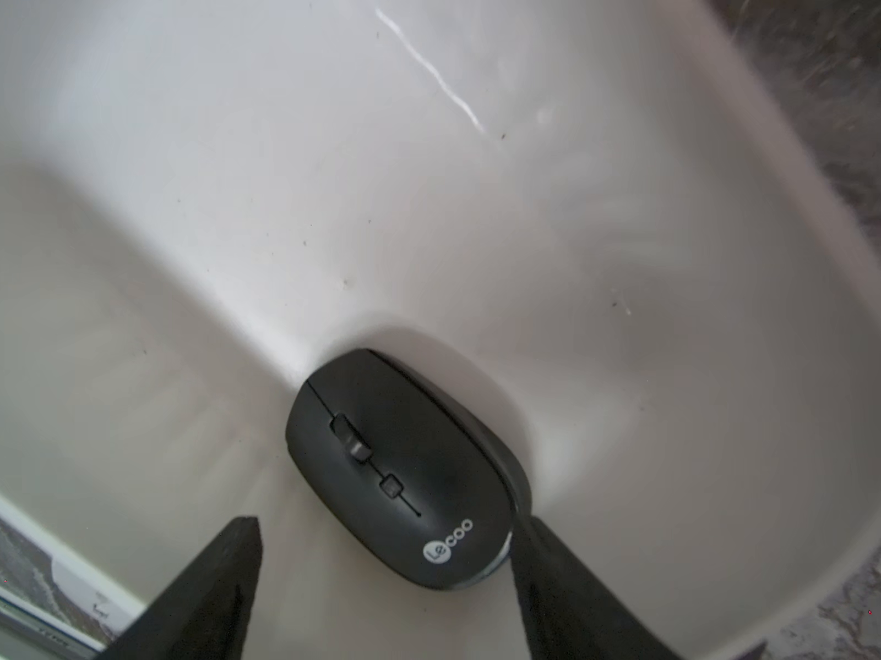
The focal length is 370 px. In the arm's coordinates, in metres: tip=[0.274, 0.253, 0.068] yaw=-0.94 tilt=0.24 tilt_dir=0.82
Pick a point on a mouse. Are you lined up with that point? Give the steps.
Mouse: pixel (396, 474)
Going straight down, the gripper lands at: (395, 460)
Gap right in the picture ≈ 0.000 m
Gap up in the picture ≈ -0.005 m
Picture right, in the arm's axes = (cos(yaw), sin(yaw)) = (cos(-0.94), sin(-0.94)) = (0.590, -0.808)
Picture up, in the arm's axes = (-sin(yaw), cos(yaw)) = (0.808, 0.590)
Move = gap right × picture right + gap up × picture up = 0.000 × (0.590, -0.808) + (-0.005) × (0.808, 0.590) = (-0.004, -0.003) m
Goal = tip + move = (0.274, 0.253) + (-0.004, -0.003) = (0.270, 0.250) m
Distance to move = √((-0.004)² + (-0.003)²) = 0.005 m
Lined up (within 0.02 m)? 0.005 < 0.02, so yes
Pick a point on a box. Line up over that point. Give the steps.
Box: pixel (168, 170)
Going straight down, the gripper lands at: (395, 460)
Gap right in the picture ≈ -0.081 m
Gap up in the picture ≈ 0.090 m
Picture right, in the arm's axes = (cos(yaw), sin(yaw)) = (cos(-0.94), sin(-0.94)) = (0.590, -0.808)
Picture up, in the arm's axes = (-sin(yaw), cos(yaw)) = (0.808, 0.590)
Move = gap right × picture right + gap up × picture up = -0.081 × (0.590, -0.808) + 0.090 × (0.808, 0.590) = (0.025, 0.119) m
Goal = tip + move = (0.274, 0.253) + (0.025, 0.119) = (0.299, 0.372) m
Distance to move = √(0.025² + 0.119²) = 0.122 m
Lined up already (within 0.02 m)? 0.122 ≥ 0.02, so no
